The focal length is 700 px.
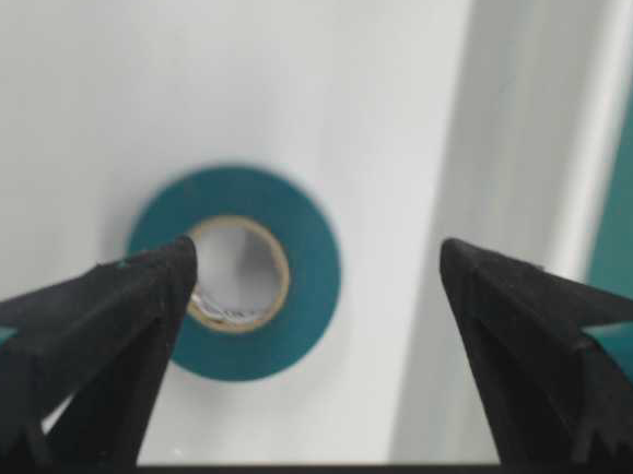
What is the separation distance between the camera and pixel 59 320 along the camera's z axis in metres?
0.105

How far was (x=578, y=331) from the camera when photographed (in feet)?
0.333

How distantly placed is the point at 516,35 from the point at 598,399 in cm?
16.3

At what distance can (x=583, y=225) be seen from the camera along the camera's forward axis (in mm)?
199

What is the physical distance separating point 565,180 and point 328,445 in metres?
0.126

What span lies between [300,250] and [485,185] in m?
0.067

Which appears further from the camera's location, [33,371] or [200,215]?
[200,215]

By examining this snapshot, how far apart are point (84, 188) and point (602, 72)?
0.173m

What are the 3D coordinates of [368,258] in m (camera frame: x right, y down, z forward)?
(0.018, 0.007, 0.243)

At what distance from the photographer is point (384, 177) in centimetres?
23.9

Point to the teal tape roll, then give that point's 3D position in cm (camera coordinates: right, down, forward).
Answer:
(236, 273), at (-2.8, 1.3, 24.2)

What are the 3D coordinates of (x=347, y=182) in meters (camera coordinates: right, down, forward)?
(0.011, -0.019, 0.240)

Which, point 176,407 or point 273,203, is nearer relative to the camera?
point 273,203

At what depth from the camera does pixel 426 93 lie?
234mm

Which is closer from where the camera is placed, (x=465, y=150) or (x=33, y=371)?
(x=33, y=371)

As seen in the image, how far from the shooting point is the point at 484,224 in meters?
0.234

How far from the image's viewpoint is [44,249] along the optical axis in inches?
9.81

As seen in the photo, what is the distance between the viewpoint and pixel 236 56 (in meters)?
0.236
